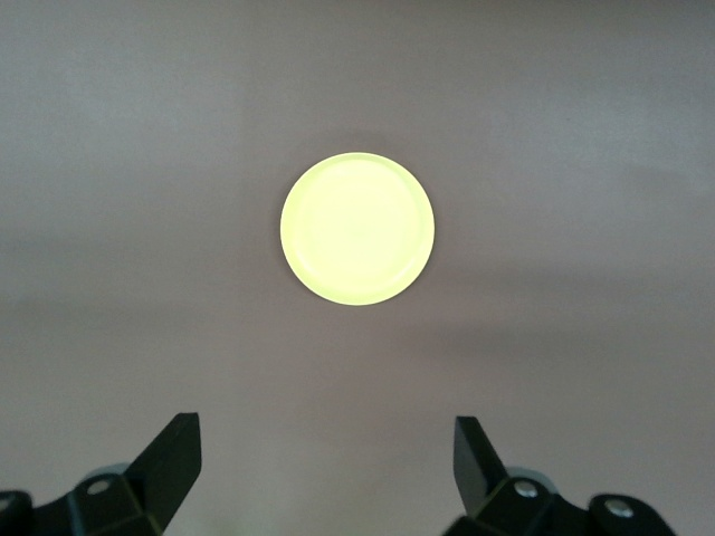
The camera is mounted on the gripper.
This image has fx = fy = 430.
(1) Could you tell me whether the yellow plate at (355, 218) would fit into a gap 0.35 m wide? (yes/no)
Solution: Yes
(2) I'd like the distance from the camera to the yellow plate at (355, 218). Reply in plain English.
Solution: From where the picture was taken, the yellow plate at (355, 218) is about 53.1 cm away.
